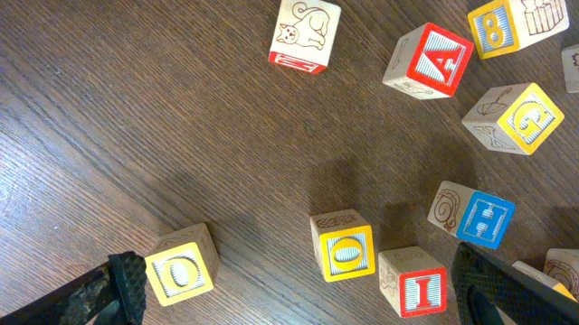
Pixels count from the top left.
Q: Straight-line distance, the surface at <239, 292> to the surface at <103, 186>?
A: 11.0 cm
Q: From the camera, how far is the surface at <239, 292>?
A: 19.7 cm
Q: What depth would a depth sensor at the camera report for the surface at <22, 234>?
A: 17.8 cm
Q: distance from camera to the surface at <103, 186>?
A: 17.9 cm
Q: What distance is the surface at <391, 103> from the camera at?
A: 19.1 cm
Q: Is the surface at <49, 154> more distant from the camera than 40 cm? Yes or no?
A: no
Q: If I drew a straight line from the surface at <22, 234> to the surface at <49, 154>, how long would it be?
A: 5.3 cm
